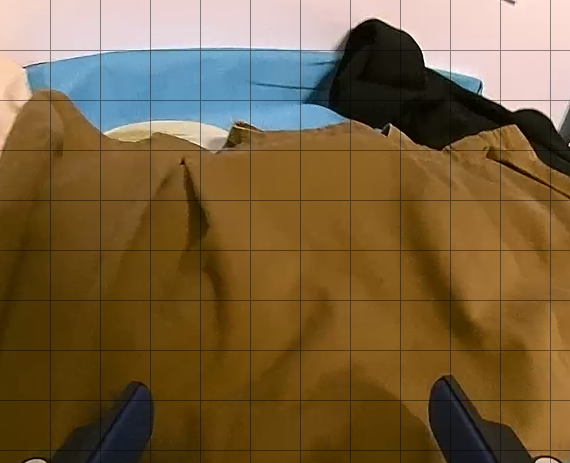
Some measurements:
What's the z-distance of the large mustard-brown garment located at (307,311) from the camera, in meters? About 0.163 m
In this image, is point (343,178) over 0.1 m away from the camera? Yes
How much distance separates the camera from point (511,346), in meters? About 0.151 m
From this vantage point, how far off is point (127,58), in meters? About 0.364 m
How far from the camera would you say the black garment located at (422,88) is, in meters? About 0.408 m
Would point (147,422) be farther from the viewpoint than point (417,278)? No
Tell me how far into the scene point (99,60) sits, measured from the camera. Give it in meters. About 0.352 m
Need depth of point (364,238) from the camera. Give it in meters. About 0.200 m
